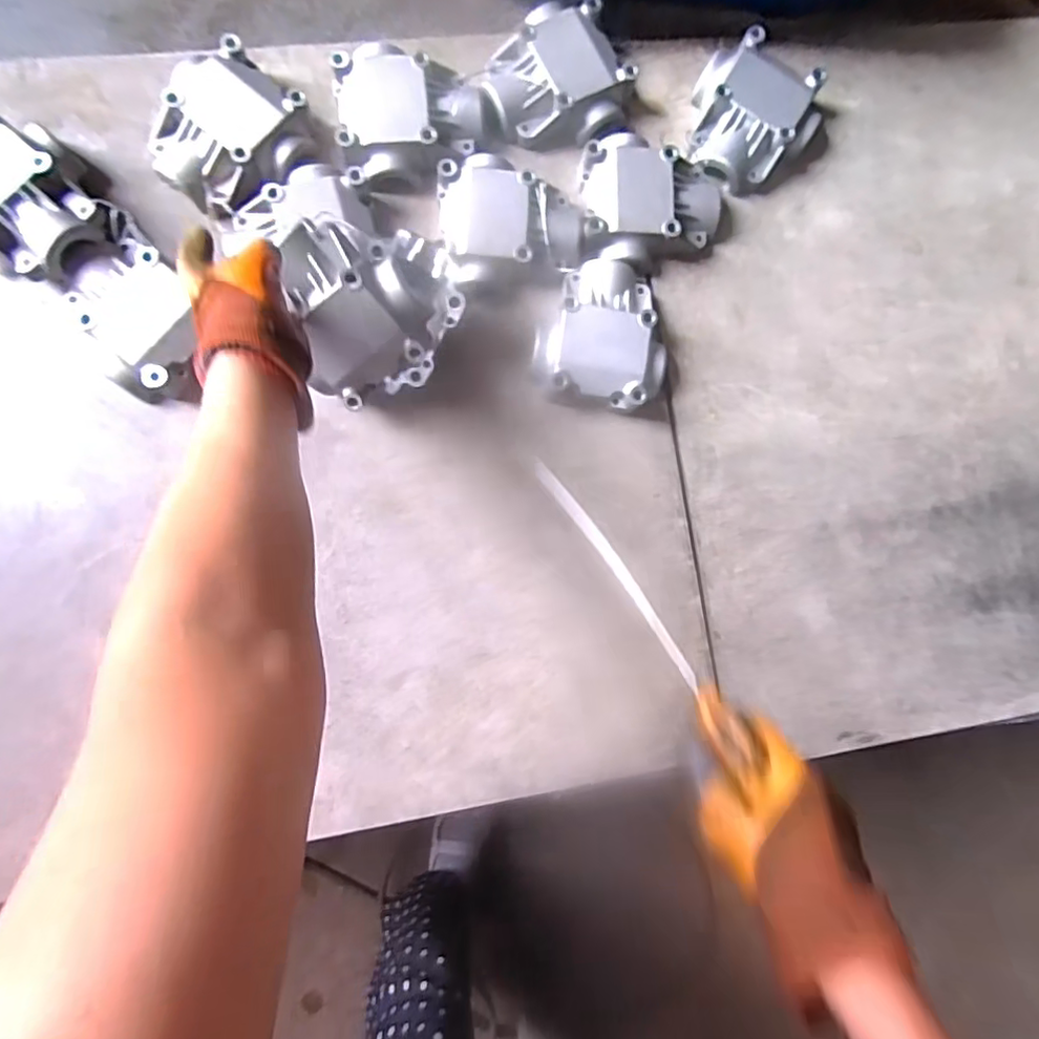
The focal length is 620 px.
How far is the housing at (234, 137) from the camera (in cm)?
61.8
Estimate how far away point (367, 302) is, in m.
0.530
